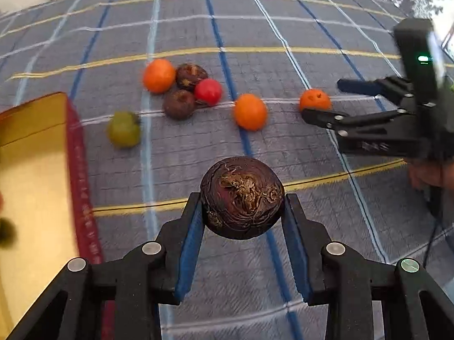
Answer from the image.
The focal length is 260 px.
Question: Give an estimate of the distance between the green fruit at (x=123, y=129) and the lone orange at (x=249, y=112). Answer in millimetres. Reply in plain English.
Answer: The straight-line distance between the green fruit at (x=123, y=129) and the lone orange at (x=249, y=112) is 123 millimetres.

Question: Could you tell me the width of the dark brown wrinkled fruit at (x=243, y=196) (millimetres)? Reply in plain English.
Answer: The breadth of the dark brown wrinkled fruit at (x=243, y=196) is about 38 millimetres.

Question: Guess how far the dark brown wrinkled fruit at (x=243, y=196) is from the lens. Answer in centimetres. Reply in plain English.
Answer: Along the camera's viewing axis, the dark brown wrinkled fruit at (x=243, y=196) is 10.7 centimetres out.

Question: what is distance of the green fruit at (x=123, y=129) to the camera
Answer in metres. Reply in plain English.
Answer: Along the camera's viewing axis, the green fruit at (x=123, y=129) is 0.221 metres out.

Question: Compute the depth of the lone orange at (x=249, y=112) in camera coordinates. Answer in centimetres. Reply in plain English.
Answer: The distance from the camera to the lone orange at (x=249, y=112) is 25.2 centimetres.

